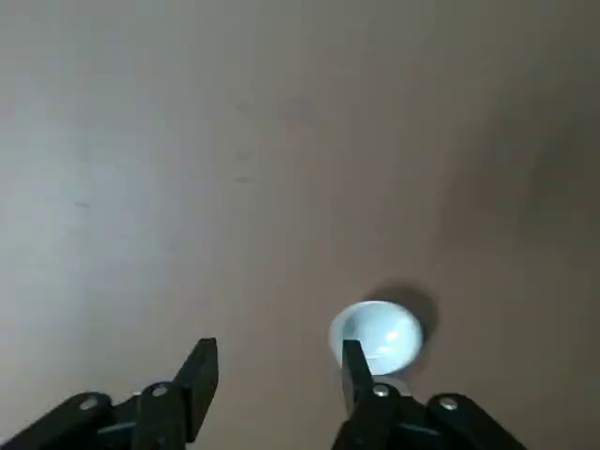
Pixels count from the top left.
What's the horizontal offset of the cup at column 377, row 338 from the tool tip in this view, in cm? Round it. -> Something like 7 cm to the right.
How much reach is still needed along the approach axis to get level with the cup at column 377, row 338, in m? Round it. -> 0.14 m in the pointing direction.
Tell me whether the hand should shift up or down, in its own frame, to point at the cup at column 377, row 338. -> The gripper should go down.
